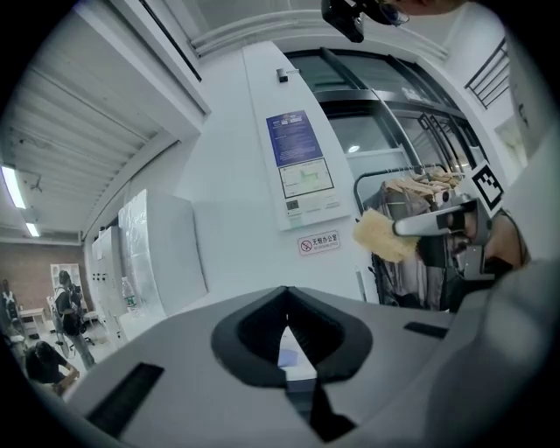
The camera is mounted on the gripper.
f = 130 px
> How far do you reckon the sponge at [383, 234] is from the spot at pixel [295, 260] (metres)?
0.636
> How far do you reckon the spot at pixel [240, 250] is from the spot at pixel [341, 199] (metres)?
0.699
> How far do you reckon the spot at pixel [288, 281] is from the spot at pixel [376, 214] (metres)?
0.691
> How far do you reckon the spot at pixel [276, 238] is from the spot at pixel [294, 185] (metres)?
0.343
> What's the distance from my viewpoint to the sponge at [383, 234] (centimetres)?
16.8
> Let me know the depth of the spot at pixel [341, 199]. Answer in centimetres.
73.3
